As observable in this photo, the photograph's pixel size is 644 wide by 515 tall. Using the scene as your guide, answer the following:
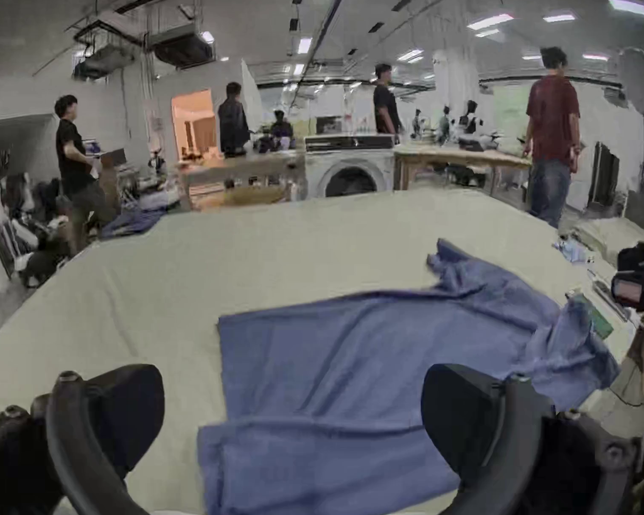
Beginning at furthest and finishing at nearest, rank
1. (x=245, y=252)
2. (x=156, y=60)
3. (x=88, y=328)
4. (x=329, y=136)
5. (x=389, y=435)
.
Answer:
(x=156, y=60), (x=329, y=136), (x=245, y=252), (x=88, y=328), (x=389, y=435)

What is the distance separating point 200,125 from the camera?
5.051 meters

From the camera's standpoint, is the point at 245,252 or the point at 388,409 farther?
the point at 245,252

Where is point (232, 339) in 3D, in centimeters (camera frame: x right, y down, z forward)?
(-14.1, 13.4, 35.5)

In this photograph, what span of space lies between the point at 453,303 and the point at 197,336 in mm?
460

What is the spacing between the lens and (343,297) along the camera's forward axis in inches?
17.64

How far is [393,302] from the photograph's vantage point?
0.430m

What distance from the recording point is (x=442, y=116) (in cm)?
449.2

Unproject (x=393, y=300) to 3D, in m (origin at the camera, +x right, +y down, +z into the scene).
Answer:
(0.134, 0.079, 0.434)

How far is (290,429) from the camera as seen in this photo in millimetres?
233

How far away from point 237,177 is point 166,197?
100.23 inches

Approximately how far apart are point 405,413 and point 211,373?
26.5 cm

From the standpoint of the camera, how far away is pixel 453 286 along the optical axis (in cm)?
44.8

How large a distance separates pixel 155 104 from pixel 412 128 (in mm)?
7017

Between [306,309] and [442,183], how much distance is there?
4.603 m

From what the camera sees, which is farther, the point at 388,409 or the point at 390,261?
the point at 390,261

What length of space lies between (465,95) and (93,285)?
7.550 metres

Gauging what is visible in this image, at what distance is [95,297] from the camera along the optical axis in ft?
1.358

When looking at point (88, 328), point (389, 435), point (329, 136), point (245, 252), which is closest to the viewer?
point (389, 435)

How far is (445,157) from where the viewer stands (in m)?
1.450

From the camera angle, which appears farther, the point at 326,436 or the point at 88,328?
the point at 88,328

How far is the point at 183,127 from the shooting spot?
4.944 m

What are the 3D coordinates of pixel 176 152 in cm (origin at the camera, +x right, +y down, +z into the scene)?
(-373.3, -277.0, 511.1)
